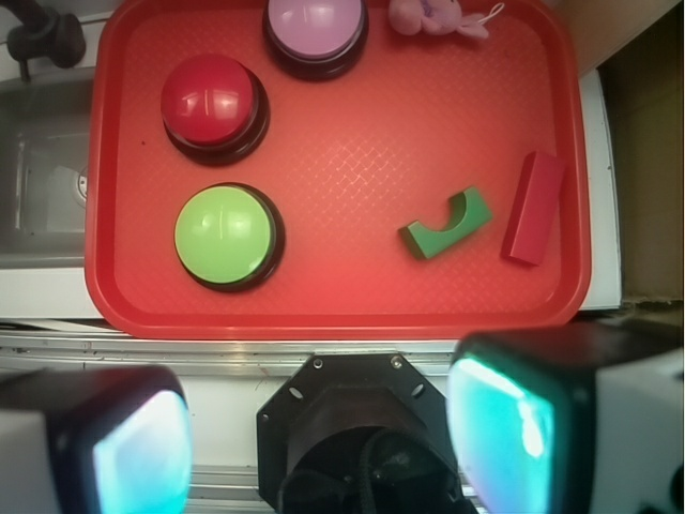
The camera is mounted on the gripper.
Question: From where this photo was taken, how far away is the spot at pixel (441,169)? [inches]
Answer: Estimated at 11.5 inches.

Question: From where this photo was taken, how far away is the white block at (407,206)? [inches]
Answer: I can't spot any white block.

